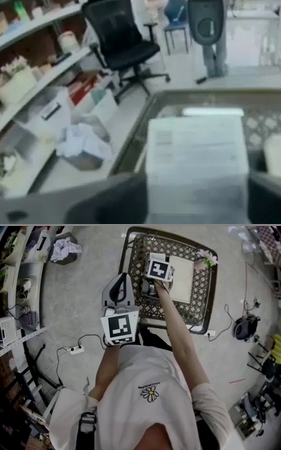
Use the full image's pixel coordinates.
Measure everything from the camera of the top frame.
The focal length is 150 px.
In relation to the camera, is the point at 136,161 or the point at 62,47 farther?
the point at 62,47

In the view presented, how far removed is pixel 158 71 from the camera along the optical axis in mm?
1945

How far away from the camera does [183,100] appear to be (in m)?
0.368

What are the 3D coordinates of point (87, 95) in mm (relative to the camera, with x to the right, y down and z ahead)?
(-553, -165, 1634)

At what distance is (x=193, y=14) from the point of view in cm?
95.9

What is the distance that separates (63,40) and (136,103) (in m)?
0.963

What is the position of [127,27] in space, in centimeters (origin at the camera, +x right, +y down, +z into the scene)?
(-17.6, -87.5, 151.7)

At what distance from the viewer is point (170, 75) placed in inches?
70.59

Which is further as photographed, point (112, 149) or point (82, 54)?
point (82, 54)

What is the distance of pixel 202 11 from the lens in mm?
917

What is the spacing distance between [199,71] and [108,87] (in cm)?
110.0

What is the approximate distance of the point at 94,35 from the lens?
5.178 ft

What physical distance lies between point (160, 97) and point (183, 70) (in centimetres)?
154.2

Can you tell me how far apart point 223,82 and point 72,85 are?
1.626 metres

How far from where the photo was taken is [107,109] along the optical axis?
1504 millimetres

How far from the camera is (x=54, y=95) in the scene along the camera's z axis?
1.208 m

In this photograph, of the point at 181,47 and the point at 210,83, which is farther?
the point at 181,47
